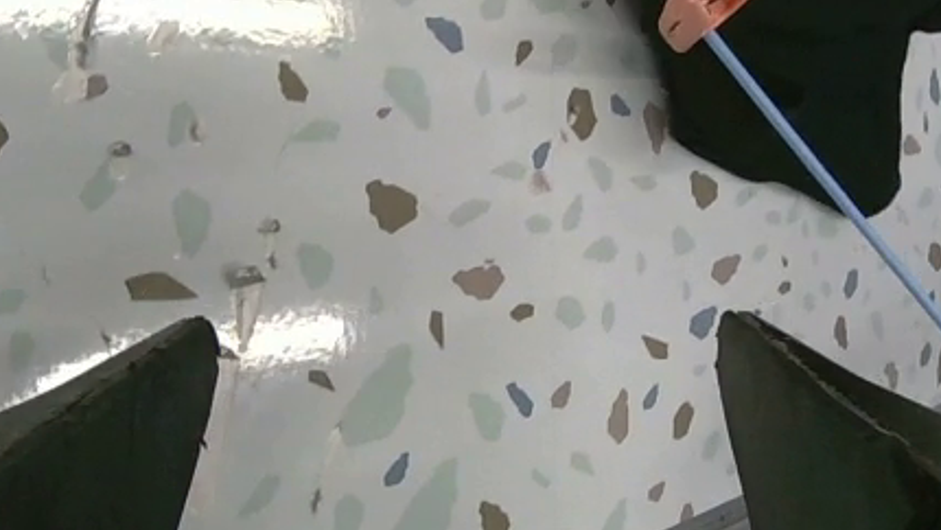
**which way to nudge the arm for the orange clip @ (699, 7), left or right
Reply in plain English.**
That's right.

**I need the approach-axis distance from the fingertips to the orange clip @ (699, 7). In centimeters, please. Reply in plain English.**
Approx. 14.0cm.

